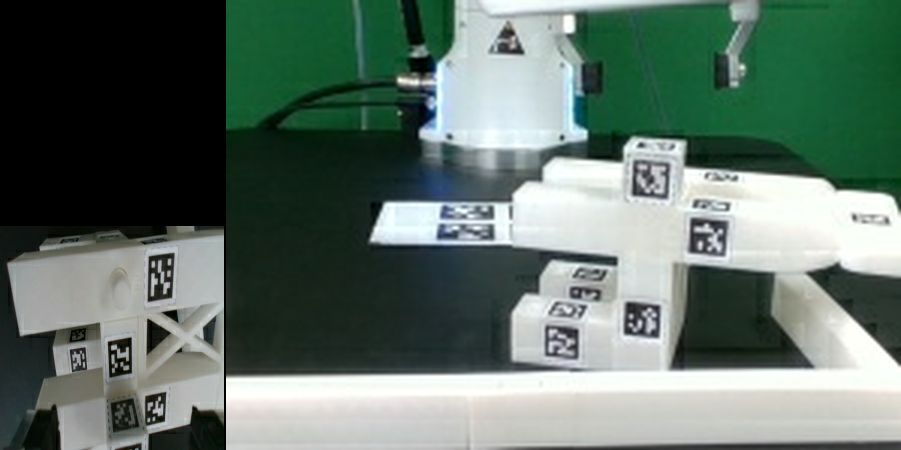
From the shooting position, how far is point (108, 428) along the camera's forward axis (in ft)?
0.394

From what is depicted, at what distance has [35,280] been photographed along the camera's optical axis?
109mm

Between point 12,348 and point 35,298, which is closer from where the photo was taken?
point 35,298

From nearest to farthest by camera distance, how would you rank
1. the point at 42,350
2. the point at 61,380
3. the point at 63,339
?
the point at 61,380, the point at 63,339, the point at 42,350

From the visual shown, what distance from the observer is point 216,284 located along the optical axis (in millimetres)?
126

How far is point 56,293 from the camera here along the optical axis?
11.3 centimetres

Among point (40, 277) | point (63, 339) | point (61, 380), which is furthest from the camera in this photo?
point (63, 339)

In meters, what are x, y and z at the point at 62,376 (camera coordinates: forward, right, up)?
(0.161, -0.052, -0.023)

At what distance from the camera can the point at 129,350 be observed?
133 millimetres

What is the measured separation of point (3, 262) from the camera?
0.644 feet

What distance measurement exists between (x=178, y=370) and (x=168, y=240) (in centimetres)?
7.2

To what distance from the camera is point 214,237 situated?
0.387ft

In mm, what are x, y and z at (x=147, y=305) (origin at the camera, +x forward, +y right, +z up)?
(124, 27, 14)

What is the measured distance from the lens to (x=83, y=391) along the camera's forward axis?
5.72 inches

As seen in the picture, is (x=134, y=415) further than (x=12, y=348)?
No

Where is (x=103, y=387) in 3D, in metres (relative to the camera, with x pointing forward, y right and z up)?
(0.146, -0.009, -0.027)

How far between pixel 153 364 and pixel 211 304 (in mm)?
59

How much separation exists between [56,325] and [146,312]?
0.069 metres

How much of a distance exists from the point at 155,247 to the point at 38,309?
0.088 metres

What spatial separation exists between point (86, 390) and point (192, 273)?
0.105 meters

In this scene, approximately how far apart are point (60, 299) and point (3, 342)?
15.7cm

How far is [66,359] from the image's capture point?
20.4 cm

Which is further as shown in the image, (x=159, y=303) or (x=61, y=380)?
(x=61, y=380)
